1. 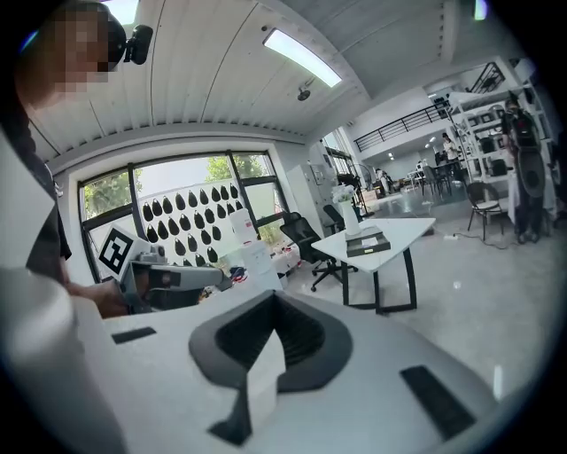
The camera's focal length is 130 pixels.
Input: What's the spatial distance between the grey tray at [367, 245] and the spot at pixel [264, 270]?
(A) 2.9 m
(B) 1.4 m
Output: B
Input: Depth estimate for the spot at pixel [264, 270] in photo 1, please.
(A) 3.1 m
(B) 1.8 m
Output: B
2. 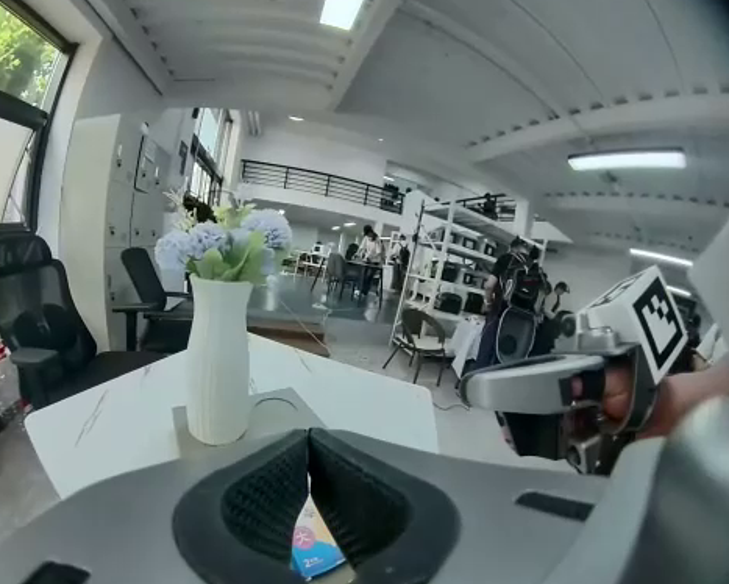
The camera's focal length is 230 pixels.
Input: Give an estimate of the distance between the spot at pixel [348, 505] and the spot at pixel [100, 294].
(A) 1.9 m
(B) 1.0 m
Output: A
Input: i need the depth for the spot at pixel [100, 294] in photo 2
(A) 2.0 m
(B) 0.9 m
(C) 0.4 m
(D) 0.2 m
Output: B
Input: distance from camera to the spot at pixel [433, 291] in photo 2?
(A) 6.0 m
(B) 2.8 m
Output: B
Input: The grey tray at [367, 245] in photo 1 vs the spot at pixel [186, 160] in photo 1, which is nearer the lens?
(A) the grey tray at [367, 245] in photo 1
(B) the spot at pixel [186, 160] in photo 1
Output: A
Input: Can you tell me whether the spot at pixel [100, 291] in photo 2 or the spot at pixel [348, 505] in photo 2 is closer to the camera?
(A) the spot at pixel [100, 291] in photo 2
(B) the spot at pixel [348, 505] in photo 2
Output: B
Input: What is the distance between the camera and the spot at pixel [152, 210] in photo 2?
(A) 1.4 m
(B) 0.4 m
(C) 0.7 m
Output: A
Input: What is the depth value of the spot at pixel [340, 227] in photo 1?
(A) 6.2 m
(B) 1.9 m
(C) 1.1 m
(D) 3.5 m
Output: B
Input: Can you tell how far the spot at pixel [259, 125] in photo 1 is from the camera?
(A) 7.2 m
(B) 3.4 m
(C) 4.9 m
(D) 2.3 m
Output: D
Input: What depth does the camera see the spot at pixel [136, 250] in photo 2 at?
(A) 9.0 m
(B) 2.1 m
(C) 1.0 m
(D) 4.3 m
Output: C
